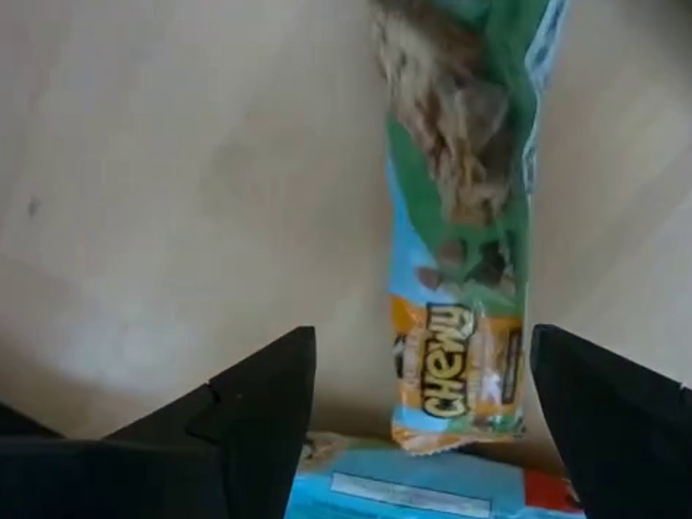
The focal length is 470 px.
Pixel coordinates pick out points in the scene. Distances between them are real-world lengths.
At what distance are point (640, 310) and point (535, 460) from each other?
5.7cm

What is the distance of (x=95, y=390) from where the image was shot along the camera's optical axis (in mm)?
160

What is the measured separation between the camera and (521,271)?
0.372ft

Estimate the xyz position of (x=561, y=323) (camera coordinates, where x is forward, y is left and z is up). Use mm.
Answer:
(141, -66, -20)

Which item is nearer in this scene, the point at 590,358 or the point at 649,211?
the point at 590,358

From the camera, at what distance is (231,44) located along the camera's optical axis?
0.123 meters

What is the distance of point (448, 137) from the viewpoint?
103 mm

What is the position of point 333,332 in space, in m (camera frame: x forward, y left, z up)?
(0.148, 0.004, -0.023)

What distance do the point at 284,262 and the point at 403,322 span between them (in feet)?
0.136

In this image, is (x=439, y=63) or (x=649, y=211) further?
(x=649, y=211)

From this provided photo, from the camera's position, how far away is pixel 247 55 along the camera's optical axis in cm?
12.4

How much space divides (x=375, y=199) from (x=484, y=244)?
0.036 metres

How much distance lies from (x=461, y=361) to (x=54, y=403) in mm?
138

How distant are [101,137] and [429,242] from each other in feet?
0.314

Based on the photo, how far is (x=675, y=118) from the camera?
0.119 metres

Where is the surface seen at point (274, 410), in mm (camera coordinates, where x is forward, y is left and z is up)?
(76, 12, -24)

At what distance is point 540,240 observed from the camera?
0.133m

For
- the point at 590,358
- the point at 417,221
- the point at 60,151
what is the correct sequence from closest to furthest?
the point at 590,358
the point at 417,221
the point at 60,151

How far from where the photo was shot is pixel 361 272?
14.1 cm

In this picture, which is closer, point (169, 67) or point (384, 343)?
point (169, 67)

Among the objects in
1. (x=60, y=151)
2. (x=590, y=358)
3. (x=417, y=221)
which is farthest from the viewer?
(x=60, y=151)

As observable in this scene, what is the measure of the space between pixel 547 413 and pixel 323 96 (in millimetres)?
93

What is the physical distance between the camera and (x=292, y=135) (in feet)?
0.425
